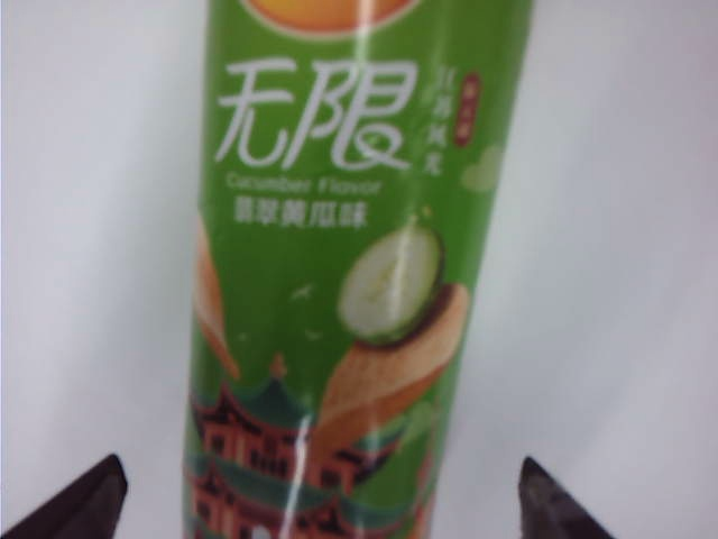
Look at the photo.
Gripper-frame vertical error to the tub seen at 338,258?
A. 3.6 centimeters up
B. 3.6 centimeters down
A
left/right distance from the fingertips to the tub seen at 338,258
0.4 centimeters right
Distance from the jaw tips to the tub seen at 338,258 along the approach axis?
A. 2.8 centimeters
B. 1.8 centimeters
B
